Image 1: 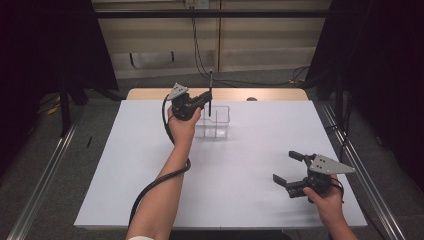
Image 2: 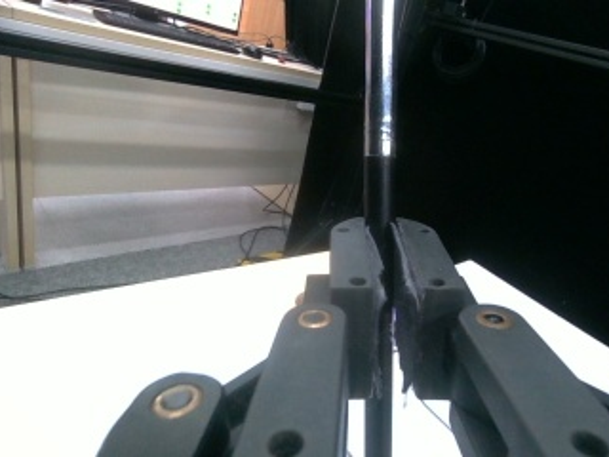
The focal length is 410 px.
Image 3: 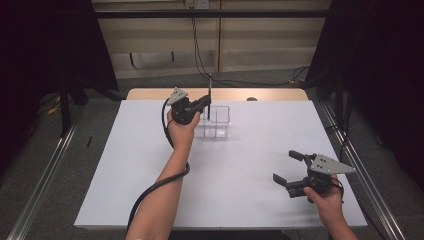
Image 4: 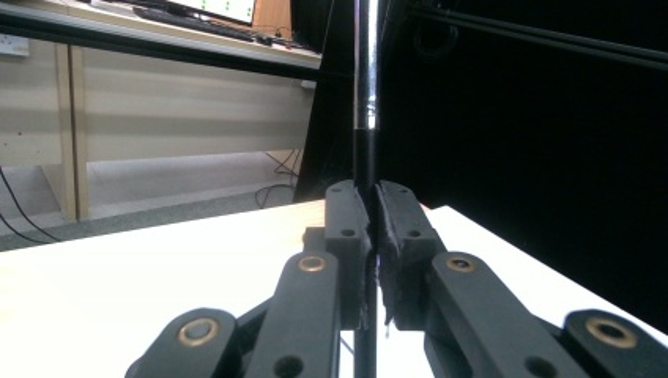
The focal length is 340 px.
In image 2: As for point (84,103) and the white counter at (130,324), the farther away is point (84,103).
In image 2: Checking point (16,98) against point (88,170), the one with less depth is point (16,98).
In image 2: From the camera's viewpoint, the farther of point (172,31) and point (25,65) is point (172,31).
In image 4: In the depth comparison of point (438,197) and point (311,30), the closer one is point (438,197).
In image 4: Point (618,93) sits 90 centimeters from the camera.
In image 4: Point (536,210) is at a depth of 107 centimeters.
